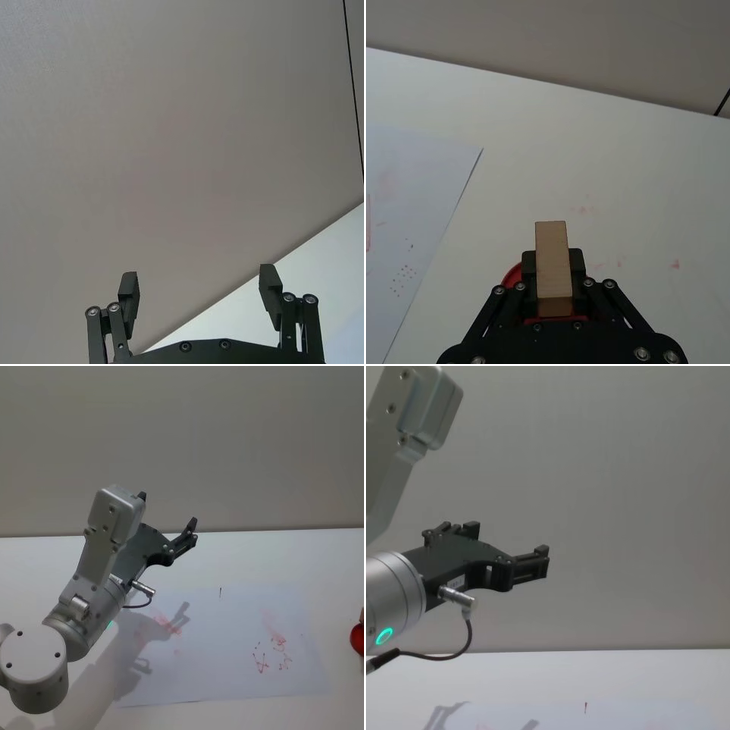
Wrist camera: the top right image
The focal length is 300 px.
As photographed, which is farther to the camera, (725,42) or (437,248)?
(725,42)

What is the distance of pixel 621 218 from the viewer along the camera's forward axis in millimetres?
251

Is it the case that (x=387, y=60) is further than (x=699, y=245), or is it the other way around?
(x=387, y=60)

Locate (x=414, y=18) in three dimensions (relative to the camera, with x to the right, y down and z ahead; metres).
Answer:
(-0.156, -0.191, 0.343)

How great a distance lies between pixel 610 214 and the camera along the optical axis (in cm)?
25.2

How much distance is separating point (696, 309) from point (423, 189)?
0.23 meters

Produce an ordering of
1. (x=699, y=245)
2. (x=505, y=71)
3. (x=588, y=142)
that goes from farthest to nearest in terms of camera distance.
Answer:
1. (x=505, y=71)
2. (x=588, y=142)
3. (x=699, y=245)

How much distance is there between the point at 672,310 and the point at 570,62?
0.28 metres

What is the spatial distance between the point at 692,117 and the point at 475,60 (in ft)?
0.89

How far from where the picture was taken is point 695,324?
0.20m

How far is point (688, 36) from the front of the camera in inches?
12.16

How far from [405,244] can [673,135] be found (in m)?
0.28

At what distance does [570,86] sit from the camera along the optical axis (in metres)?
0.37

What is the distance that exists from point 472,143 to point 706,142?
0.25 m

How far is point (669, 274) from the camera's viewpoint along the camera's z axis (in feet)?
0.74

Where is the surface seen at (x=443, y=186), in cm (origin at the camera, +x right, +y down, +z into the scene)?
(-8.6, 0.3, 24.6)

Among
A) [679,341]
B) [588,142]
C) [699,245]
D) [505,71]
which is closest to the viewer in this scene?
[679,341]

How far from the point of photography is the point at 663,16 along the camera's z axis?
29.8cm

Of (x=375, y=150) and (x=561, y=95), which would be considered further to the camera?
(x=561, y=95)

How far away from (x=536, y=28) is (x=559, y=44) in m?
0.03

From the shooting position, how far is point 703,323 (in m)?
0.21

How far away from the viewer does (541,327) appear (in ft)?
0.35

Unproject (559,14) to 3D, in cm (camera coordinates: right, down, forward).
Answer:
(1.2, -17.8, 31.4)
